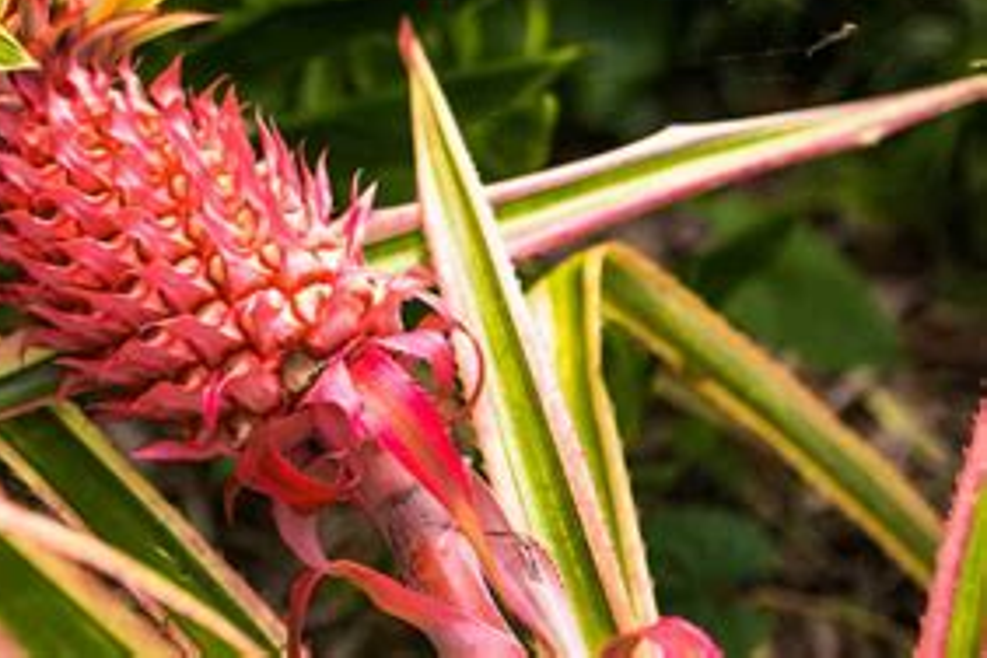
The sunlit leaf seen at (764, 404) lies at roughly 905 mm from the camera.
